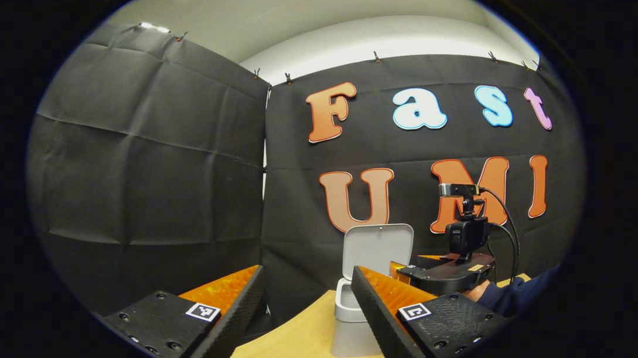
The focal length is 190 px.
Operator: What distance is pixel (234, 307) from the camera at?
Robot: About 2.9 inches
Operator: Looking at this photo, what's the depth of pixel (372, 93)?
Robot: About 34.8 inches
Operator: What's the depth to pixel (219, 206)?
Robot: About 28.4 inches
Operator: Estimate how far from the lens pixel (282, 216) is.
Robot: About 37.6 inches
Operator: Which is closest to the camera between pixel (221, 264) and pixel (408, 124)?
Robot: Pixel (221, 264)
